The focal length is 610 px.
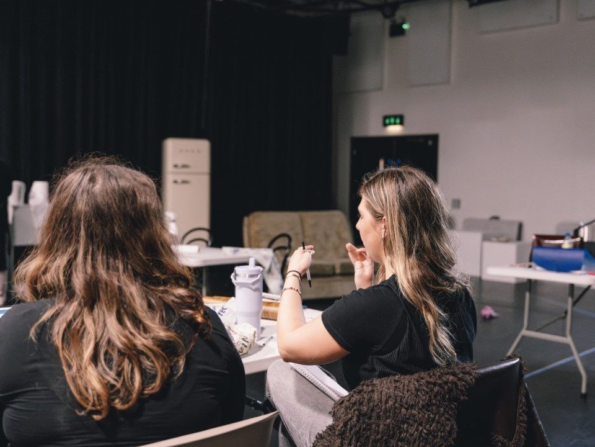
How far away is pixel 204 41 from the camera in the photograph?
8.36 metres

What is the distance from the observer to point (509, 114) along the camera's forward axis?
8.44 metres

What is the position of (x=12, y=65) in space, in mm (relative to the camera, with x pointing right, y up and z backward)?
(-3197, 1767, -6787)

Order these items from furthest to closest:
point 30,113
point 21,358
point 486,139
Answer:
point 486,139, point 30,113, point 21,358

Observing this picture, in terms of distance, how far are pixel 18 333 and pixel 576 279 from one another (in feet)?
10.3

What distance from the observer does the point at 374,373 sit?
1535 millimetres

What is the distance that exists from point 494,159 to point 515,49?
4.96ft

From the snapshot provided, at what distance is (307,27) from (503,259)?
14.6 feet

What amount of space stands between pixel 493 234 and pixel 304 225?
9.09 feet

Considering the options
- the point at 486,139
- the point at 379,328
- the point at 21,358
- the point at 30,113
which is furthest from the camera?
the point at 486,139

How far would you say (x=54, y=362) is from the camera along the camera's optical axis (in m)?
1.01

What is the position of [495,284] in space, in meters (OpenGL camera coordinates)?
(2.53, -0.78, -7.80)

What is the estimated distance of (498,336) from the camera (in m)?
4.91

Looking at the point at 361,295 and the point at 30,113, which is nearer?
the point at 361,295

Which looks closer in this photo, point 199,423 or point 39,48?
point 199,423

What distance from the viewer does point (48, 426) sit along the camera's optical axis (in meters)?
1.00

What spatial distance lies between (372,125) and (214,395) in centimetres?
906

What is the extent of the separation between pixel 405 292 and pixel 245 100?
7828mm

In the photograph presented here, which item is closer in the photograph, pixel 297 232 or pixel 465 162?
pixel 297 232

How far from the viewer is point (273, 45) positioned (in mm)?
9091

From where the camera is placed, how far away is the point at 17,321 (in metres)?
1.03

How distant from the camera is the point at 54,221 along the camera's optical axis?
1097 millimetres

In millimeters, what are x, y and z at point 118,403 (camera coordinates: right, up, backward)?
(-295, -296, -1001)
